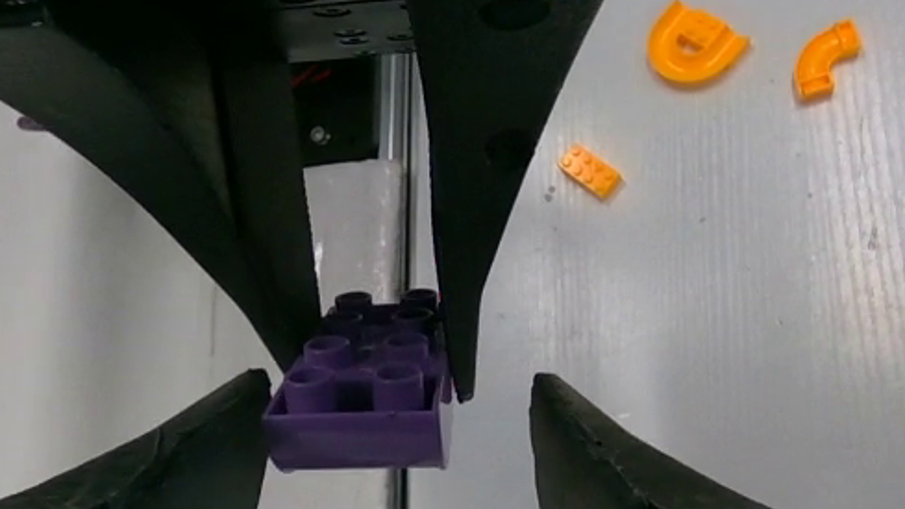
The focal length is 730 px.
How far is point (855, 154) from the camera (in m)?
0.35
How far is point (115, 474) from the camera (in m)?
0.09
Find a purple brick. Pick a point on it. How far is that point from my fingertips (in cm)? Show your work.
Where the fingertips would meet: pixel (397, 388), depth ≈ 14.9 cm
Purple brick: pixel (361, 402), depth ≈ 13.5 cm
Ahead = object depth - fingertip depth = 13.5 - 14.9 = -1.4 cm
Right of the fingertips ≈ -0.6 cm
Down from the fingertips ≈ 0.1 cm
Straight-line distance = √(ahead² + right² + down²) = √((-1.4)² + (-0.6)² + 0.1²) = 1.5 cm
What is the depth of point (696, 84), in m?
0.39
